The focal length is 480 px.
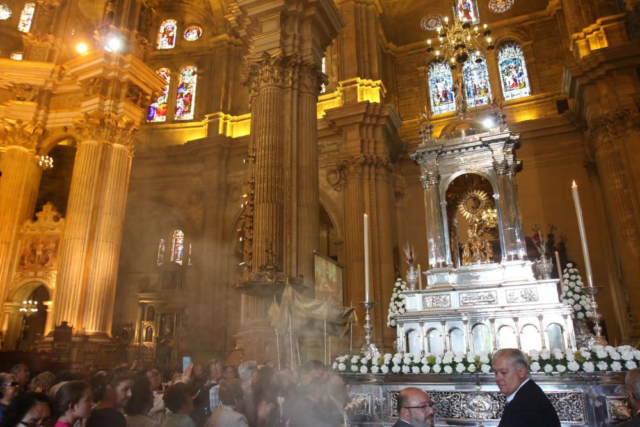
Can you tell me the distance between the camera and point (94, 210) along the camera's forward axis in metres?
16.7

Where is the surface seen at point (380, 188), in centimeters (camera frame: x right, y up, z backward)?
(236, 98, -1858)

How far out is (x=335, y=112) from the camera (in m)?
19.1

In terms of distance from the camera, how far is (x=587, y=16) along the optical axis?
1791 centimetres

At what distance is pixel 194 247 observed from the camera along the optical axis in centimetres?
2152

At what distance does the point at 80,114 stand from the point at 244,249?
13.2 meters

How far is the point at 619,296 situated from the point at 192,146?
18.6m

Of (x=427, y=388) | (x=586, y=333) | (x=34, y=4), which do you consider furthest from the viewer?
(x=34, y=4)

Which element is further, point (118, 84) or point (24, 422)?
point (118, 84)

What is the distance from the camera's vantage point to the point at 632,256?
49.4ft

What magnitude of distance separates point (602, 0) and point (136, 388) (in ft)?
68.1

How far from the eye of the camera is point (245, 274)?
8.81 m

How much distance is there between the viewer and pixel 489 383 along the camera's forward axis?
545 centimetres

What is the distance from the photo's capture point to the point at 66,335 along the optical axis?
1457 centimetres

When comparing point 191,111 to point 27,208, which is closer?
point 27,208

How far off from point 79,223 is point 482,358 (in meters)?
14.8

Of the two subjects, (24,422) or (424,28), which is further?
(424,28)

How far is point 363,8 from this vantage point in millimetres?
20844

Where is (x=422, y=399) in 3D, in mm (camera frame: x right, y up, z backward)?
(671, -1224, -3125)

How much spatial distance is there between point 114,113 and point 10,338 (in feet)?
30.0

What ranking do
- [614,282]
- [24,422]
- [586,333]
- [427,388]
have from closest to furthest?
[24,422] < [427,388] < [586,333] < [614,282]

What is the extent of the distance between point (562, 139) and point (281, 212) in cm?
1504

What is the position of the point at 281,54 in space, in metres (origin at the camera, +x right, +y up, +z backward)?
(-0.80, 3.26, -9.77)
